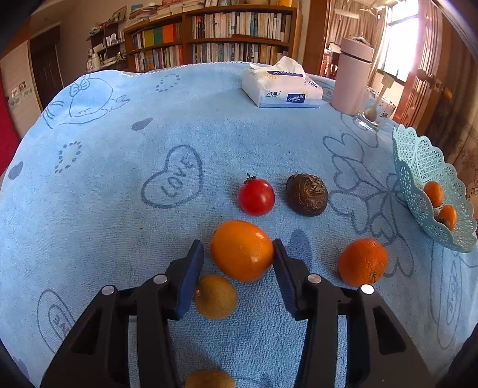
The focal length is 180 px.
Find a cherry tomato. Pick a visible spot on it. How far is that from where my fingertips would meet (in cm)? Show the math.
Where the fingertips would meet: at (236, 244), depth ~ 13.1 cm
Cherry tomato: at (256, 197), depth ~ 13.6 cm
Ahead = object depth - fingertip depth = 13.6 - 13.1 = 0.5 cm
Right of the fingertips ~ 1.4 cm
Down from the fingertips ~ -3.4 cm
Straight-line distance = sqrt(ahead**2 + right**2 + down**2) = sqrt(0.5**2 + 1.4**2 + (-3.4)**2) = 3.7 cm
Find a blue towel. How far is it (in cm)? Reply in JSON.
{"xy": [119, 239], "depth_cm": 12.5}
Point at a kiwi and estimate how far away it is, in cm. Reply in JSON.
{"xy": [216, 297], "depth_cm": 8.8}
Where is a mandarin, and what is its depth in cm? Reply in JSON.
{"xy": [363, 262], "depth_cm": 9.4}
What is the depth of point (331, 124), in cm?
25.0
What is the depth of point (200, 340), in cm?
8.8
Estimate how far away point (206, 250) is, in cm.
12.7
